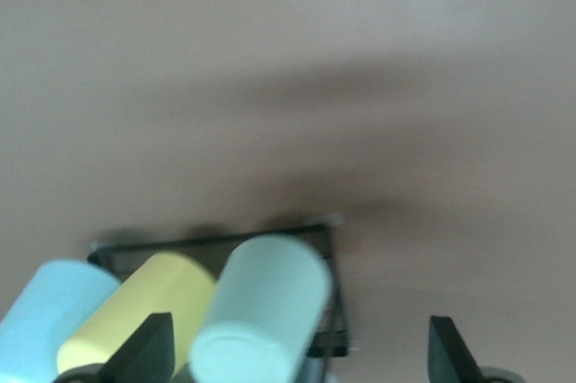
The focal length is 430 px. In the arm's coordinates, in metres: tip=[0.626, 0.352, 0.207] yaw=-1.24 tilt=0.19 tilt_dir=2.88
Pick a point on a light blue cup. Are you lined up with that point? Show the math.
Light blue cup: pixel (249, 345)
Going straight down, the gripper lands at: (344, 173)
Error right in the picture ≈ -0.038 m
Error up in the picture ≈ -0.049 m
Picture right, in the arm's axes = (cos(yaw), sin(yaw)) = (cos(-1.24), sin(-1.24)) = (0.325, -0.946)
Picture up, in the arm's axes = (-sin(yaw), cos(yaw)) = (0.946, 0.325)
Move = error right × picture right + error up × picture up = -0.038 × (0.325, -0.946) + (-0.049) × (0.946, 0.325) = (-0.059, 0.020) m
Goal = tip + move = (0.626, 0.352) + (-0.059, 0.020) = (0.567, 0.372) m
Distance to move = √((-0.059)² + 0.020²) = 0.062 m
Lined up (within 0.02 m)? 0.062 ≥ 0.02, so no
